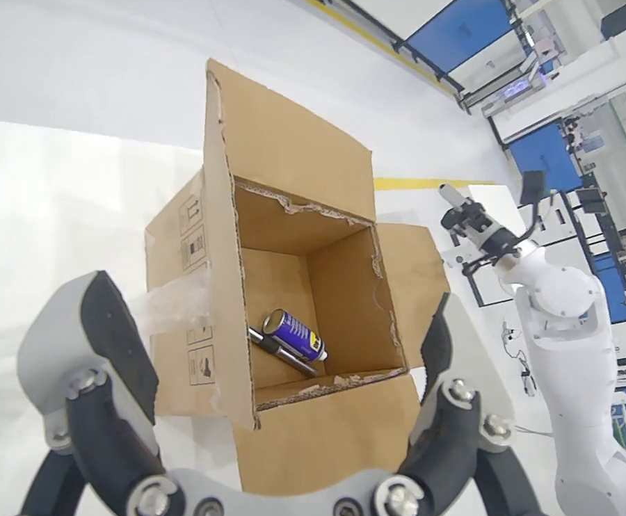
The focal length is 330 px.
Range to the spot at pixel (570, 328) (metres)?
0.481 metres

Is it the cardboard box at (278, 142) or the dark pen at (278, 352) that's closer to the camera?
the cardboard box

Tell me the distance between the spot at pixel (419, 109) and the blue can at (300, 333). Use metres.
3.766 metres

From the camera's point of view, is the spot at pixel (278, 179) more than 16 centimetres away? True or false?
true

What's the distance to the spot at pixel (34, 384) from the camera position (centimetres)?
6.6 centimetres

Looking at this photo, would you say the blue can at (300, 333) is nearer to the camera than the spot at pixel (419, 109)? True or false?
true

